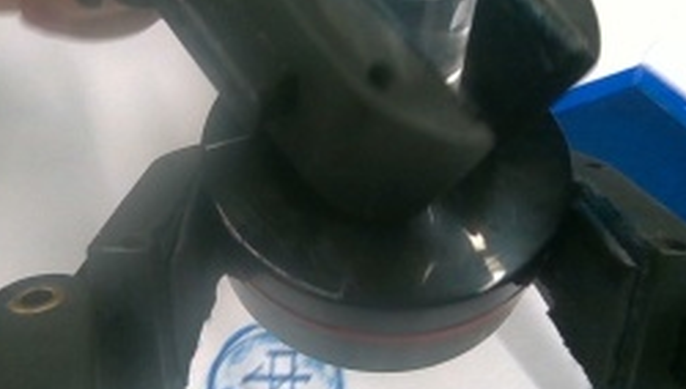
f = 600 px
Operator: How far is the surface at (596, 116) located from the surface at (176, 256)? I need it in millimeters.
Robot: 207 mm or so.
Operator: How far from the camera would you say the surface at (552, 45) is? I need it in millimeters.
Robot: Roughly 65 mm.
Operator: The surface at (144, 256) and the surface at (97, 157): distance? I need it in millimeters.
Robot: Estimated: 189 mm.
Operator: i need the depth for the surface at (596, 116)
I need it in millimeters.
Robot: The camera is 237 mm from the surface at (596, 116).
